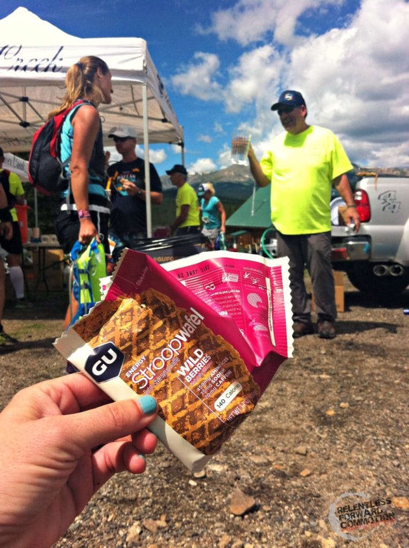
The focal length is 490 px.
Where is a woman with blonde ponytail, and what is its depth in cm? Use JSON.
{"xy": [84, 157], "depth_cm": 230.8}
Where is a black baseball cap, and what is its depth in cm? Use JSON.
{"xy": [289, 99], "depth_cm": 341.6}
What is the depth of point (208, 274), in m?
1.28
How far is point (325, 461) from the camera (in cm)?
199.0
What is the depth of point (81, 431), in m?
1.22
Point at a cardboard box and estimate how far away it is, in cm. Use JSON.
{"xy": [337, 292], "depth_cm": 447.0}
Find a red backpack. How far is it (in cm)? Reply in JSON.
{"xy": [49, 155], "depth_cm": 238.9}
